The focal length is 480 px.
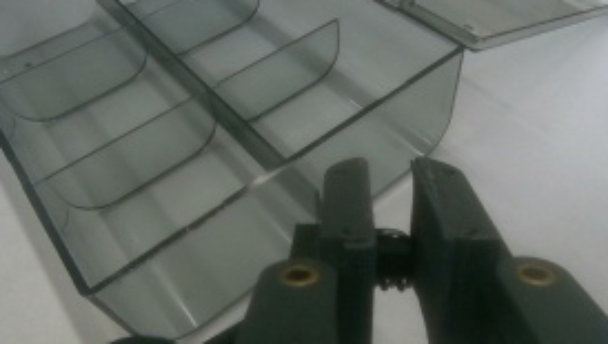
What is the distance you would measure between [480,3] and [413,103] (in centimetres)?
12.5

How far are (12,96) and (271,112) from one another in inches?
3.88

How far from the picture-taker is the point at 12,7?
230 mm

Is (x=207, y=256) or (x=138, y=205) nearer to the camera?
(x=207, y=256)

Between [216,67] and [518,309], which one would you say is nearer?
[518,309]

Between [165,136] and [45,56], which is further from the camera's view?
[45,56]

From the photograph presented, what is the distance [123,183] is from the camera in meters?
0.176

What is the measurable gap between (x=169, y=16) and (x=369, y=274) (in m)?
0.178

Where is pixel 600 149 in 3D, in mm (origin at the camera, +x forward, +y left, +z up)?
(169, -110, 8)

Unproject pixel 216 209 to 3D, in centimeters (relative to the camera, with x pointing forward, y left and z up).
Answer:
(11.7, 2.0, -0.9)

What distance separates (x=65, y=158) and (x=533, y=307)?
18.4cm

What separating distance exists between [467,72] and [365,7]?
0.058 metres

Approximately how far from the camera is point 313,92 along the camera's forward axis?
8.00 inches

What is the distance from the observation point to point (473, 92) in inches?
7.68

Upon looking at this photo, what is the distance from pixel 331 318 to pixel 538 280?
30 mm

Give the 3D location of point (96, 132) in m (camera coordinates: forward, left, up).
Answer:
(0.203, 0.083, 0.016)

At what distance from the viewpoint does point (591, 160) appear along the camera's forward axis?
0.548 feet

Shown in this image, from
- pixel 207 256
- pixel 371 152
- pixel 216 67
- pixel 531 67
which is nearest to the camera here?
pixel 207 256

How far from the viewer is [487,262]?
0.226 feet

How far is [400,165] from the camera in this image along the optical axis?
0.549ft

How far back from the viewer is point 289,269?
0.071 m

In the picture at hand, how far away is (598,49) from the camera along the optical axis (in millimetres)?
203

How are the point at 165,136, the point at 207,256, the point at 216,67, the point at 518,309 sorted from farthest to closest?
1. the point at 216,67
2. the point at 165,136
3. the point at 207,256
4. the point at 518,309
